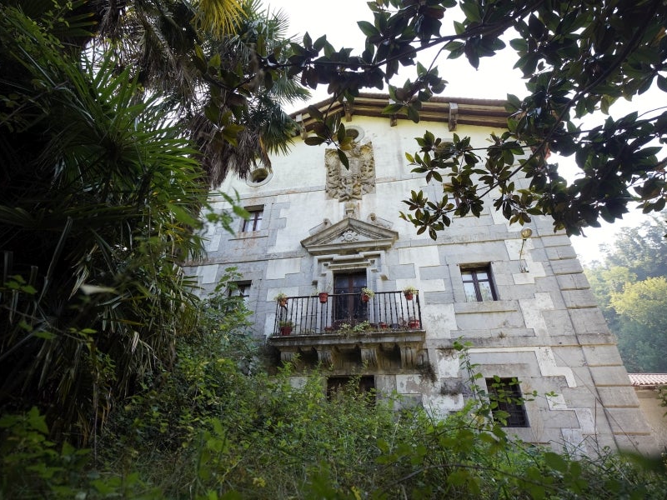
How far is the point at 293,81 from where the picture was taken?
7.41 meters

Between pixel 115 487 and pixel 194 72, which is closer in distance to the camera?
pixel 115 487

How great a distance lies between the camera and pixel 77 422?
2489 millimetres

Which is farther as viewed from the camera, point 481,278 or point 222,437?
point 481,278

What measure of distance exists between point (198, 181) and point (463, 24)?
14.7ft

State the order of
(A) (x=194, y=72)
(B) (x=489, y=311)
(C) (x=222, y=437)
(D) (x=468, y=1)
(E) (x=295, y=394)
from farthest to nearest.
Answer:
(B) (x=489, y=311)
(A) (x=194, y=72)
(E) (x=295, y=394)
(D) (x=468, y=1)
(C) (x=222, y=437)

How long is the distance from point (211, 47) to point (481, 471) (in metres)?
6.96

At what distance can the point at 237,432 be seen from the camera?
8.87ft

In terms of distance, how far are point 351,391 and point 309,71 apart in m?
3.99

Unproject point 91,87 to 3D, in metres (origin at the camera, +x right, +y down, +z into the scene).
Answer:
(-1.91, -1.27, 2.76)

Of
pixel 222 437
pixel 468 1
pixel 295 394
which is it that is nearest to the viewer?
pixel 222 437

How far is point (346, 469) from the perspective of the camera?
2113 millimetres

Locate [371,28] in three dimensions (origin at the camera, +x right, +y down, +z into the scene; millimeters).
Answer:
(246, -1440, 2290)

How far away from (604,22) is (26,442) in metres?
3.67

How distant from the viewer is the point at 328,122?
8.31ft

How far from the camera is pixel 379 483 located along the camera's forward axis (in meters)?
1.89

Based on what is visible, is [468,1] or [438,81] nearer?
[468,1]

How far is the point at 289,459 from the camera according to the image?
7.38 feet

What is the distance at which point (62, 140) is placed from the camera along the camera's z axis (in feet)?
8.74

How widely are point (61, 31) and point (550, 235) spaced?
831cm

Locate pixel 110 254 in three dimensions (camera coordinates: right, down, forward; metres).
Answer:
(-1.62, 0.03, 2.55)

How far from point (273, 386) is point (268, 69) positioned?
3.20 metres

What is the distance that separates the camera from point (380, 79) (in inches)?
95.6
